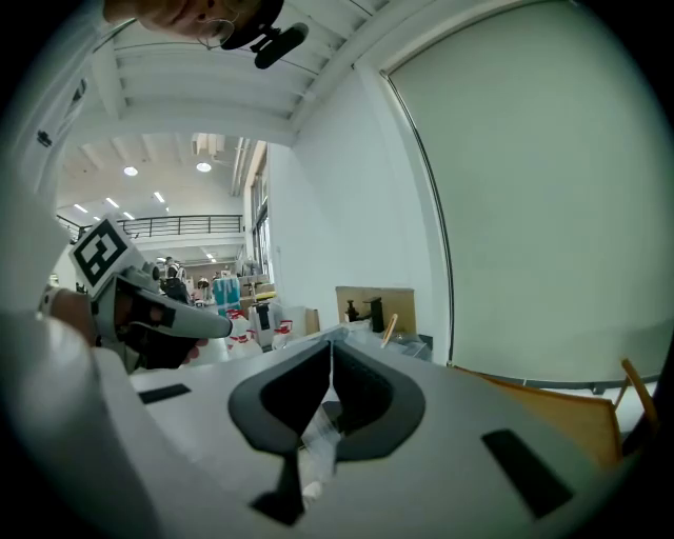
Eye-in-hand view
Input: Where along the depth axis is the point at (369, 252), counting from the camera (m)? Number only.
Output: 0.90
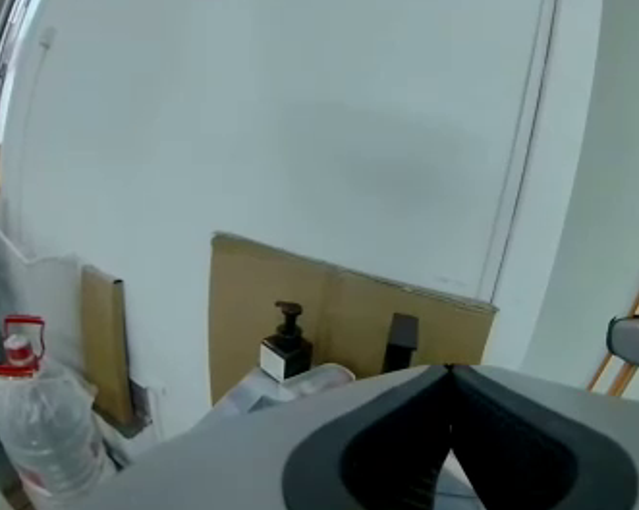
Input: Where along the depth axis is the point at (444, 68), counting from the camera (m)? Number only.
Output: 0.44
